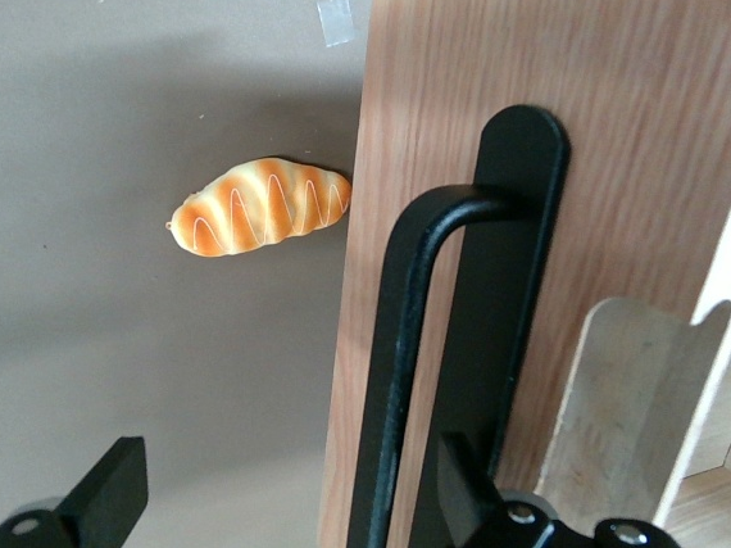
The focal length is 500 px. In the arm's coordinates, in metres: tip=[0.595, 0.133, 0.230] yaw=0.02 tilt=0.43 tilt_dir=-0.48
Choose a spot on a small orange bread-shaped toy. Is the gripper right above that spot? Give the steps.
Small orange bread-shaped toy: pixel (258, 207)
Spot straight below the gripper: (193, 238)
Gap right in the image ≈ 0.044 m
Gap up in the image ≈ 0.019 m
Image right, in the arm's axes = (cos(yaw), sin(yaw)) = (cos(0.02), sin(0.02)) = (1.000, 0.020)
Image up, in the arm's axes = (-sin(yaw), cos(yaw)) = (-0.020, 1.000)
Move = gap right × image right + gap up × image up = 0.044 × (1.000, 0.020) + 0.019 × (-0.020, 1.000) = (0.044, 0.020) m
Goal = tip + move = (0.595, 0.133) + (0.044, 0.020) = (0.639, 0.153) m
Distance to move = √(0.044² + 0.020²) = 0.048 m
Lined up (within 0.02 m)? 0.048 ≥ 0.02, so no
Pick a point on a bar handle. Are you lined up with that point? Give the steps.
Bar handle: pixel (393, 368)
Spot straight below the gripper: (193, 238)
Gap right in the image ≈ 0.019 m
Gap up in the image ≈ 0.035 m (measured in the arm's xy plane; from this camera angle, the point appears below the landing spot)
Image right, in the arm's axes = (cos(yaw), sin(yaw)) = (cos(0.02), sin(0.02)) = (1.000, 0.020)
Image up, in the arm's axes = (-sin(yaw), cos(yaw)) = (-0.020, 1.000)
Move = gap right × image right + gap up × image up = 0.019 × (1.000, 0.020) + 0.035 × (-0.020, 1.000) = (0.018, 0.035) m
Goal = tip + move = (0.595, 0.133) + (0.018, 0.035) = (0.613, 0.168) m
Distance to move = √(0.018² + 0.035²) = 0.039 m
Lined up (within 0.02 m)? 0.039 ≥ 0.02, so no
